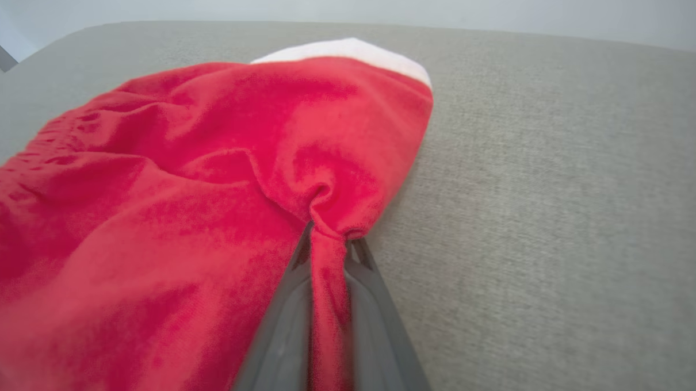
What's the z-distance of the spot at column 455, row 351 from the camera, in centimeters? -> 8.5
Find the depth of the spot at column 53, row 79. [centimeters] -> 30.3
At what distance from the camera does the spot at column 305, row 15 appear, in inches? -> 16.7
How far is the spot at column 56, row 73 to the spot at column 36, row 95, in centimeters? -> 4.6
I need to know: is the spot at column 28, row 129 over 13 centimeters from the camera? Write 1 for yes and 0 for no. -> 1
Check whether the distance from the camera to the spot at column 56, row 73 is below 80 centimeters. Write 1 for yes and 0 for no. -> 1
